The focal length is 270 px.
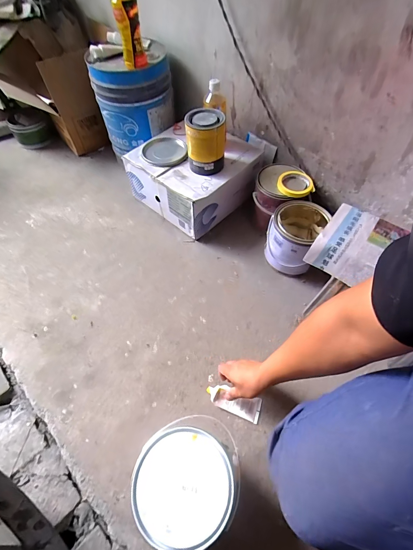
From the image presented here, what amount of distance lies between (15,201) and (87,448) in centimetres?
90.6

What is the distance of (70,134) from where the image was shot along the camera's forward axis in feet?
3.637

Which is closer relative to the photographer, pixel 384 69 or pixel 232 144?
pixel 384 69

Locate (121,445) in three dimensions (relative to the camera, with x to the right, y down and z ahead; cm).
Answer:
(-18.0, 36.1, 57.9)

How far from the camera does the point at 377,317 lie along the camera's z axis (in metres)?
0.304

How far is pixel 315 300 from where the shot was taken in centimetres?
69.6

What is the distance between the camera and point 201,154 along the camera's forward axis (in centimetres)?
77.0

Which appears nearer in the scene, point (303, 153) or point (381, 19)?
point (381, 19)

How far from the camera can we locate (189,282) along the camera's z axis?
810 mm

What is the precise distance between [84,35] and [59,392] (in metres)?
1.374

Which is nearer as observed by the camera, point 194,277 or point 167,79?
point 194,277

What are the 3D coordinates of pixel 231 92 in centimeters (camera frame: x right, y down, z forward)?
(8.2, -61.2, 91.9)

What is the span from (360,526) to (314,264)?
1.390 ft

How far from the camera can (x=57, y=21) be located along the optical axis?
42.68 inches

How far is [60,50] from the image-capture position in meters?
1.153

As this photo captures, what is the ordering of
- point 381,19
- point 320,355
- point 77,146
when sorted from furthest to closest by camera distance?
point 77,146 → point 381,19 → point 320,355

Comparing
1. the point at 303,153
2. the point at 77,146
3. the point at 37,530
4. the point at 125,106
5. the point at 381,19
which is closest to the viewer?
the point at 37,530

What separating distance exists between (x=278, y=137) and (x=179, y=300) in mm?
593

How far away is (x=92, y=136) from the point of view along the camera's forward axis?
1.138 meters

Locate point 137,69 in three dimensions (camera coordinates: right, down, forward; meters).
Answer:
(-0.206, -0.617, 0.823)

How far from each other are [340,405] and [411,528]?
0.120 meters

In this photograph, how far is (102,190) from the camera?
1.065 metres

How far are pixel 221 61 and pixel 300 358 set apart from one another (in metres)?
0.936
